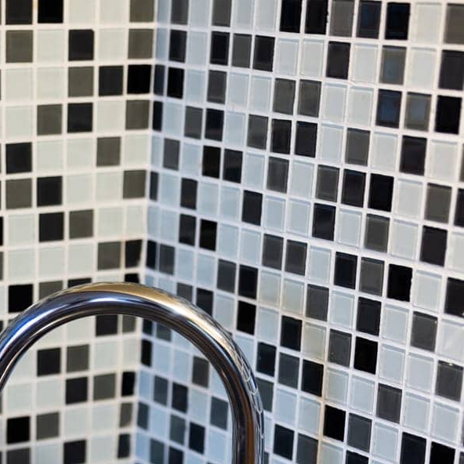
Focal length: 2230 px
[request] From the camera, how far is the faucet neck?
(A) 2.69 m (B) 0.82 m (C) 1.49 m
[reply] (C) 1.49 m
